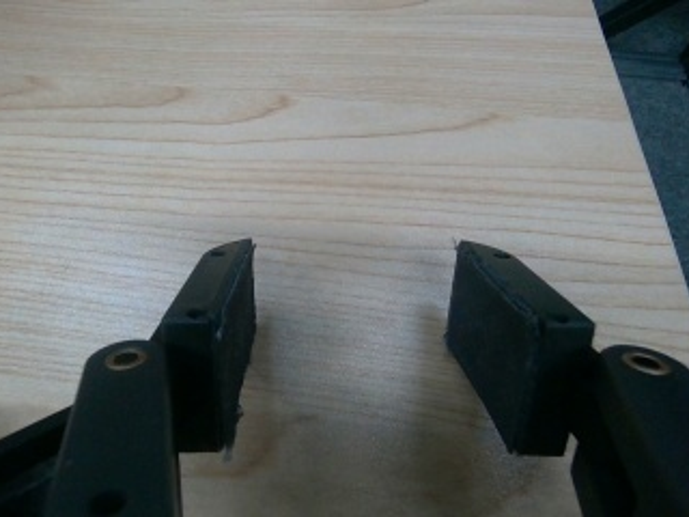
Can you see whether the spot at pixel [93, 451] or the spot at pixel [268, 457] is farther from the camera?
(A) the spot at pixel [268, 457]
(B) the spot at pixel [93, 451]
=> A
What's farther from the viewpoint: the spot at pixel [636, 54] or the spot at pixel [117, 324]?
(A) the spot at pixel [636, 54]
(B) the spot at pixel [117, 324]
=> A
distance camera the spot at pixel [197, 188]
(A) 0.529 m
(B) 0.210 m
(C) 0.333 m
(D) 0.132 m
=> D
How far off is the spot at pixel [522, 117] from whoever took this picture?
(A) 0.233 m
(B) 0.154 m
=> B
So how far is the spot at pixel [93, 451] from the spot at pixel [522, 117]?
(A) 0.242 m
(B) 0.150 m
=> B
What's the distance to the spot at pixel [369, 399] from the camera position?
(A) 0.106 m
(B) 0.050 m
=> A
